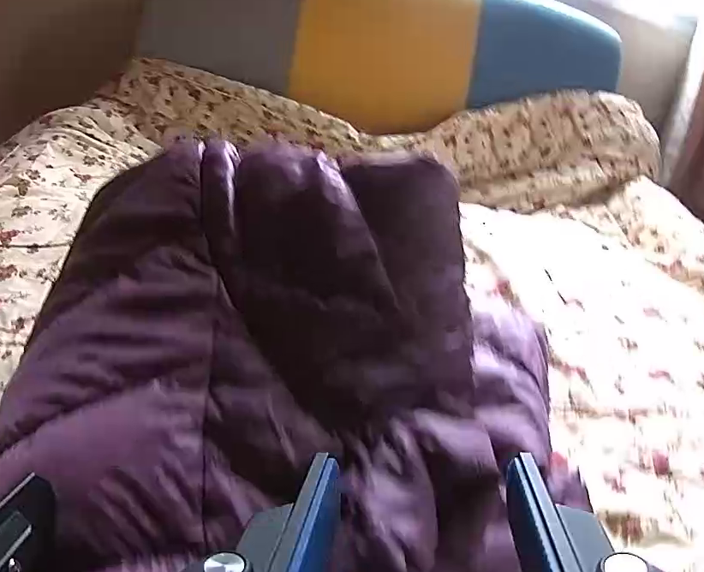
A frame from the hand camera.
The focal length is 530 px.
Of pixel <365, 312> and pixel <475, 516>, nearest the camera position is pixel <475, 516>.
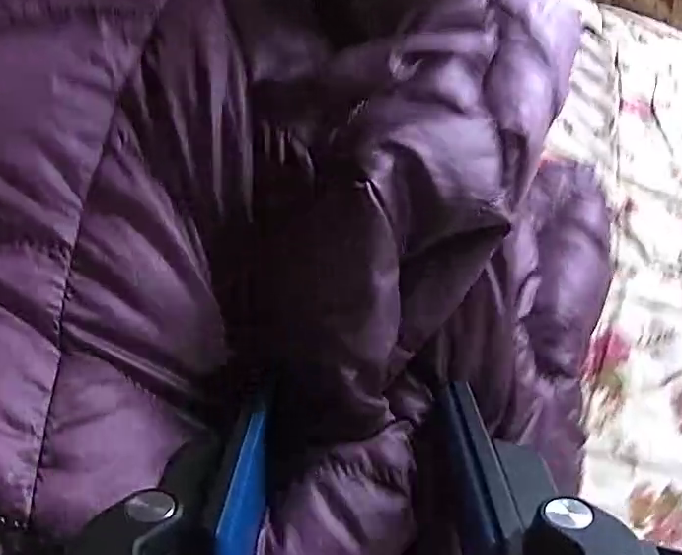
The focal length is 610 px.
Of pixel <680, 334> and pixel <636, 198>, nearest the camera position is pixel <680, 334>.
